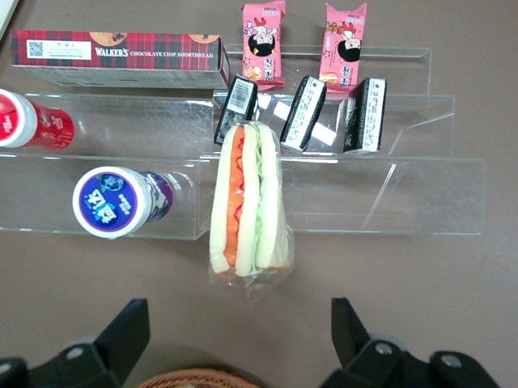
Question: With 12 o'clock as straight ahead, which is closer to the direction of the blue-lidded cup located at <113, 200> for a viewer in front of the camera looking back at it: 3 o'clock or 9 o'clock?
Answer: 3 o'clock.

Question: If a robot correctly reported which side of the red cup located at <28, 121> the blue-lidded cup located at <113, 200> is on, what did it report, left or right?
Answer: Right.

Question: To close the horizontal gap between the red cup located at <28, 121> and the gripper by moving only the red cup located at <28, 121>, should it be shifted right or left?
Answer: Right.

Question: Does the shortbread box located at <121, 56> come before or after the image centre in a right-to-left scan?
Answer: After.

